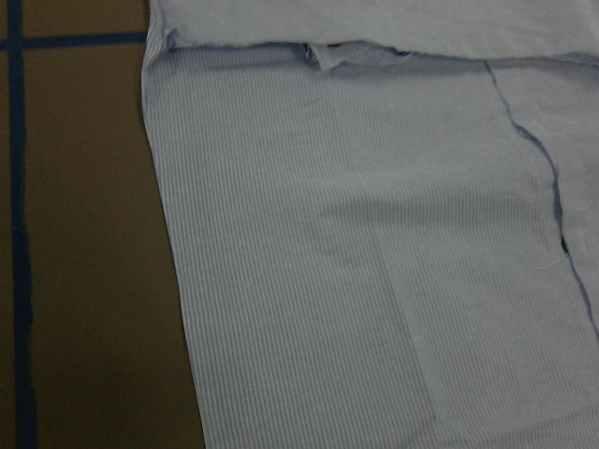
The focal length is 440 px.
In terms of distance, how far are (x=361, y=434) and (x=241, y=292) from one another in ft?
0.355

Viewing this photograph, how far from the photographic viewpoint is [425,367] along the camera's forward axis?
269mm

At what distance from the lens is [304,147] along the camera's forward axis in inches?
11.72

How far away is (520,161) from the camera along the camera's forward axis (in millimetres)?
320

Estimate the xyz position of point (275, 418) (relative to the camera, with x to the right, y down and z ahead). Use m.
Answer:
(-0.014, 0.109, 0.248)

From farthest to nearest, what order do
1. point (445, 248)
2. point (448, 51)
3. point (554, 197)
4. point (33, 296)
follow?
point (448, 51), point (554, 197), point (445, 248), point (33, 296)

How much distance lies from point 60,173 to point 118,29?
116 mm

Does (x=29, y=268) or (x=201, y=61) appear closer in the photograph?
(x=29, y=268)

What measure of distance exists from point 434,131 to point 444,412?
19.0 cm

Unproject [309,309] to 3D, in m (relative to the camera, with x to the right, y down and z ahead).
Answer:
(0.006, 0.051, 0.270)

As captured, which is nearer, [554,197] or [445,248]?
[445,248]

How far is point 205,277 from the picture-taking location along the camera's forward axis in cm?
26.3

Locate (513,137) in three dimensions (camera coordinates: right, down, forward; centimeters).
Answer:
(16.2, -6.8, 33.0)

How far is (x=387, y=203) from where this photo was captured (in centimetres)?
29.1

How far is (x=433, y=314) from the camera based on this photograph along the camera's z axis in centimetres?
28.1

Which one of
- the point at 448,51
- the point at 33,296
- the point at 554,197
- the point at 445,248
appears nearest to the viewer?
the point at 33,296

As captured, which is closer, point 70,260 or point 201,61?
point 70,260

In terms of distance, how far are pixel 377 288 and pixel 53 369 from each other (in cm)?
19.4

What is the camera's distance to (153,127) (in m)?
0.285

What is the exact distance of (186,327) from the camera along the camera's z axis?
0.840 ft

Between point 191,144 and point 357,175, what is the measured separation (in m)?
0.112

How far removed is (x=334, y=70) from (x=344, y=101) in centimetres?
2.7

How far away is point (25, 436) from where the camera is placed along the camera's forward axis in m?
0.229
